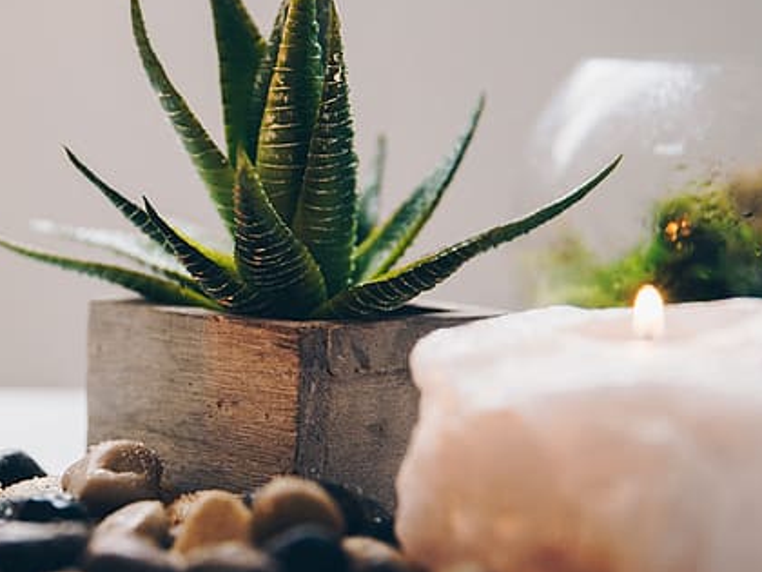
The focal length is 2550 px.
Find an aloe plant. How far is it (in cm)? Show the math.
Location: (282, 178)
Opposite edges: (69, 151), (554, 216)
Size in the image = sqrt((554 - 69)^2 + (216 - 151)^2) = 489 px
Actual size: about 10.2 cm
Depth = focal length * actual size / size in the image = 2550 * 10.2 / 489 = 53.2 cm
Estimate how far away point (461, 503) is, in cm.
43.2
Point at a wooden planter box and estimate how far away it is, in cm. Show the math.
Location: (258, 393)
Opposite edges: (87, 382), (418, 400)
Size in the image = sqrt((418 - 87)^2 + (400 - 382)^2) = 331 px
Actual size: about 6.8 cm
Depth = focal length * actual size / size in the image = 2550 * 6.8 / 331 = 52.4 cm
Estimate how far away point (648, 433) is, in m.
0.409
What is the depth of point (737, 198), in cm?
60.7
